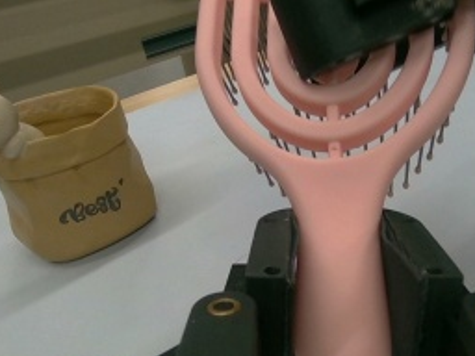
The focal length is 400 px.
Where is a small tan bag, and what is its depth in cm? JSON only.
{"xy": [75, 188], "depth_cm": 21.5}
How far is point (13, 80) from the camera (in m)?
1.207
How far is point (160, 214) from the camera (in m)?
0.271
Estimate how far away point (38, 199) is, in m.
0.210
